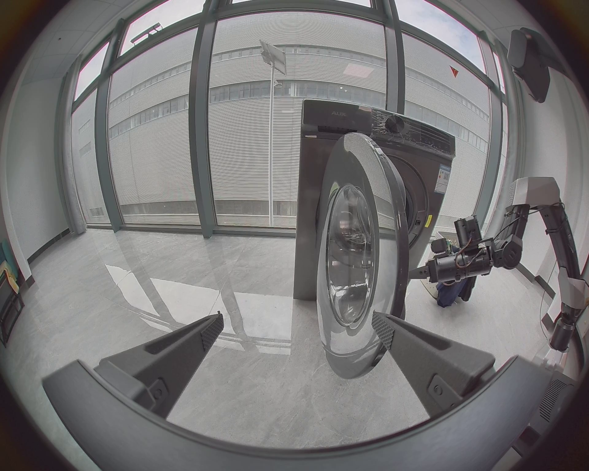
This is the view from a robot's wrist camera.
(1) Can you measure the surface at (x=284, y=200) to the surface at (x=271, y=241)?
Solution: about 36cm
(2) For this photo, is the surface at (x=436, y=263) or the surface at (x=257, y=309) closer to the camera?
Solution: the surface at (x=436, y=263)
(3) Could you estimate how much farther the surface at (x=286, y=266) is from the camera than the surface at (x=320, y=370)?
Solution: about 56cm
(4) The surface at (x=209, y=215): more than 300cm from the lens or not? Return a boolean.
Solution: false
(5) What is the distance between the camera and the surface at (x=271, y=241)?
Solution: about 132cm
